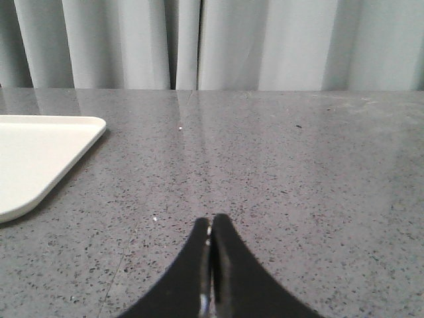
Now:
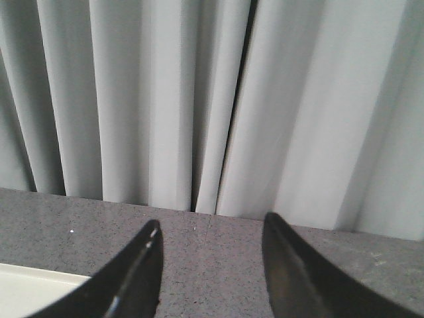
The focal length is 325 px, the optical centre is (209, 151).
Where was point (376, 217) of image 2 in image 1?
[363, 76]
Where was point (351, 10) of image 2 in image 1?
out of view
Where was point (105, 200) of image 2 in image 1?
[76, 87]
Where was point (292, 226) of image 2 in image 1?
[280, 91]
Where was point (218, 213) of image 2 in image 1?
[200, 88]
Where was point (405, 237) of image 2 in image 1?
[394, 91]
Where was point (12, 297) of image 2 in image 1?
out of view
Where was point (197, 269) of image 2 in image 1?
[180, 116]
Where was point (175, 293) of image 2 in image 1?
[158, 129]
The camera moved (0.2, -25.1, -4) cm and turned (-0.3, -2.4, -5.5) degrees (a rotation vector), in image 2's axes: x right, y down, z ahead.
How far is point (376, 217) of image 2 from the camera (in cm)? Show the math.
In image 1: (363, 76)
Lens distortion: small
Corrected for the turn = (363, 76) rotated by (0.3, 2.4, 5.5) degrees = (387, 89)
Parallax in y = 89 − 217 = -128 px
Pixels from centre = 89 − 151 = -62 px
Depth = (focal length × move down − pixels from centre × move ahead) / parallax = (325 × (-25.1) − (-62) × (-4)) / (-128) = (-8157.5 − 248) / (-128) = -8405.5 / (-128) = 65.7 cm
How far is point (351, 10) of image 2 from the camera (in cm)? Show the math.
In image 1: out of view, so can't triangulate
Depth by eye ≈ 50.6 cm
